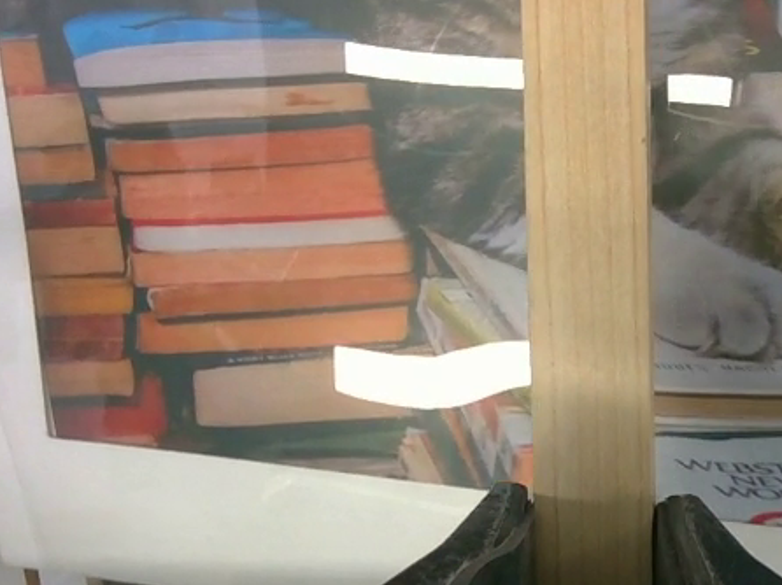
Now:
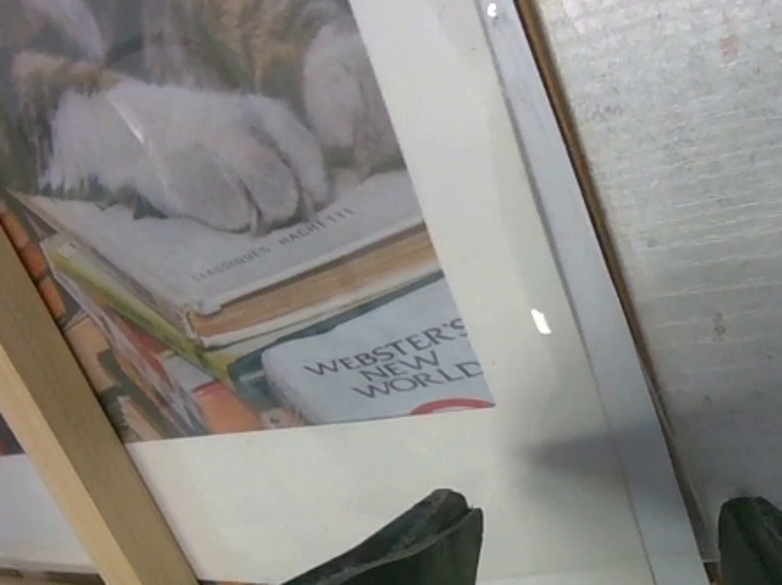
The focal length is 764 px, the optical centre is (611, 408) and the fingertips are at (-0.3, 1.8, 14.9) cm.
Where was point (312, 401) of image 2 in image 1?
[663, 486]
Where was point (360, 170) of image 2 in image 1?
out of view
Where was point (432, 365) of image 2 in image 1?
out of view
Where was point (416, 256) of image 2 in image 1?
out of view
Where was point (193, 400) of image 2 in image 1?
[514, 454]
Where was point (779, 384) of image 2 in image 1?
out of view
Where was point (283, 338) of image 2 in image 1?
[669, 433]
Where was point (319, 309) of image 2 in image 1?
[725, 423]
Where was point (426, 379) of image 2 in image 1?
out of view
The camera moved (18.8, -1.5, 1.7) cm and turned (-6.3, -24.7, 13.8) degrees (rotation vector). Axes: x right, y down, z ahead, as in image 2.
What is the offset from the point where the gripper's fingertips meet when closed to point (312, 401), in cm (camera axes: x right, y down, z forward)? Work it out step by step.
Same point in image 1: (663, 486)
Lens distortion: small
Corrected for the turn = (663, 486) rotated by (6.3, 24.7, -13.8) degrees = (1033, 346)
Disparity in x = 1033 - 312 = 721 px
Pixels from centre = 1033 - 611 = 422 px
Depth = (focal length * move right - pixels from centre * move ahead) / disparity = (764 * 18.8 - 422 * 1.7) / 721 = (14363.2 - 717.4) / 721 = 13645.8 / 721 = 18.9 cm
Right of the camera = (x - centre x) * depth / focal length = (312 - 611) * 18.9 / 764 = -7.4 cm
Down from the camera = (y - centre y) * depth / focal length = (401 - 408) * 18.9 / 764 = -0.2 cm
From the fingertips = (right, down, depth) - fingertips = (-7.4, -0.2, 18.9) - (-0.3, 1.8, 14.9) = (-7.1, -2.0, 4.0) cm
Between the fingers? no
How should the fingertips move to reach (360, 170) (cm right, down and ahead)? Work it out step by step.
Same point in image 1: out of view, so can't triangulate
Estimated depth: about 15.2 cm
Right of the camera = (x - centre x) * depth / focal length = (360 - 611) * 15.2 / 764 = -5.0 cm
Down from the camera = (y - centre y) * depth / focal length = (170 - 408) * 15.2 / 764 = -4.7 cm
From the fingertips = (right, down, depth) - fingertips = (-5.0, -4.7, 15.2) - (-0.3, 1.8, 14.9) = (-4.7, -6.5, 0.3) cm
Between the fingers? no
